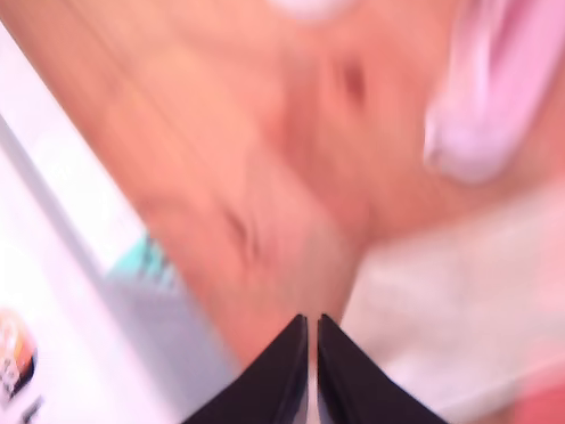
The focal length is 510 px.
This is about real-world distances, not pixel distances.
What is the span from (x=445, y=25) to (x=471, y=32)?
13 mm

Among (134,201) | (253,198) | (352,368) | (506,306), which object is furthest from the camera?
(134,201)

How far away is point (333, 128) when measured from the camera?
26.5 centimetres

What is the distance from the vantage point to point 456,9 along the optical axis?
0.24 meters

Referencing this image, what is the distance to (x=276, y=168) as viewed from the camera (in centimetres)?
27.6

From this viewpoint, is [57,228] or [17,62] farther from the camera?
[17,62]

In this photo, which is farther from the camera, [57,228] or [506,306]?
[57,228]

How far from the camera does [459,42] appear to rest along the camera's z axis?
9.54 inches

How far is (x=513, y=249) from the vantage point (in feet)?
0.71

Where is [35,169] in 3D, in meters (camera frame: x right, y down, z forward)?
(-0.157, -0.027, 0.338)

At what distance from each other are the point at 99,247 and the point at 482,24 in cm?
24.2

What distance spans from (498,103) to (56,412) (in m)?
0.28

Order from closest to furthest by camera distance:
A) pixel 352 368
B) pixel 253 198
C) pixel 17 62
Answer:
pixel 352 368 → pixel 253 198 → pixel 17 62

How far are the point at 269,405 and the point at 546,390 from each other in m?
0.18

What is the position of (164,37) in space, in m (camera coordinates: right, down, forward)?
(-0.069, -0.102, 0.307)

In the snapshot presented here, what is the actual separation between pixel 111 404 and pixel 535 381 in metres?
0.21

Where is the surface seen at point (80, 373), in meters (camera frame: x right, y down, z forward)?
(-0.110, 0.088, 0.286)

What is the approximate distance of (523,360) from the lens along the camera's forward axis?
0.21 meters

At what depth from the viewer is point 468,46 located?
9.44 inches

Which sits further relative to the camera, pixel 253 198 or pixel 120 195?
pixel 120 195

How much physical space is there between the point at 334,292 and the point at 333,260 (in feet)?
0.05

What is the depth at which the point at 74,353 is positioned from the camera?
0.29 m

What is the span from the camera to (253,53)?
285 millimetres
